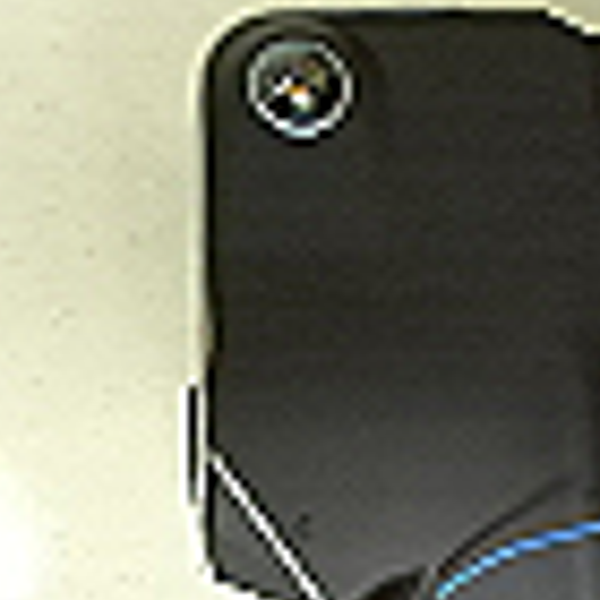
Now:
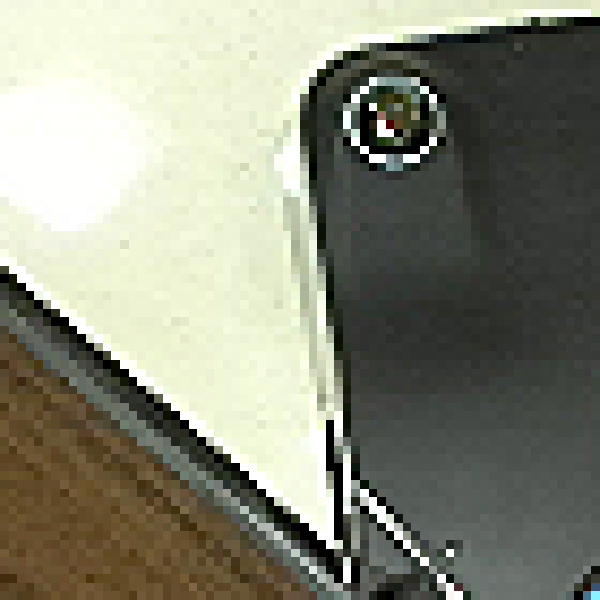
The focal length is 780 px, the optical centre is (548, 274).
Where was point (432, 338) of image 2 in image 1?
[314, 311]
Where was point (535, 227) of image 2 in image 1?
[434, 211]
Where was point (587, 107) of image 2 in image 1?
[500, 100]
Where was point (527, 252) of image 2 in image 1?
[422, 236]
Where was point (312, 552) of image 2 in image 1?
hidden
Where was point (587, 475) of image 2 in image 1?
[455, 464]
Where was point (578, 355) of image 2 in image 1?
[461, 343]
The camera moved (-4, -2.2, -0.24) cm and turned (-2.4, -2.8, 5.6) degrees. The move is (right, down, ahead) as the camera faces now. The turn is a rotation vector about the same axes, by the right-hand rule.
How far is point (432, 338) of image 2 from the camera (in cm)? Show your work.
Same point in image 1: (314, 311)
Lens distortion: small
With the camera's turn undone = (314, 311) rotated by (2.4, 2.8, -5.6) degrees = (358, 299)
Shift in x = 358 - 432 = -74 px
Pixels from centre = 358 - 548 = -190 px
Depth = (focal length · move right - pixels from centre · move ahead) / shift = (780 · (-4) - (-190) · (-0.24)) / (-74) = (-3120 - 45.6) / (-74) = -3165.6 / (-74) = 42.8 cm
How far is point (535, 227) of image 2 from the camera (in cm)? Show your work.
Same point in image 1: (434, 211)
Lens distortion: small
With the camera's turn undone = (434, 211) rotated by (2.4, 2.8, -5.6) degrees = (465, 188)
Shift in x = 465 - 535 = -70 px
Pixels from centre = 465 - 548 = -83 px
Depth = (focal length · move right - pixels from centre · move ahead) / shift = (780 · (-4) - (-83) · (-0.24)) / (-70) = (-3120 - 19.92) / (-70) = -3139.92 / (-70) = 44.9 cm
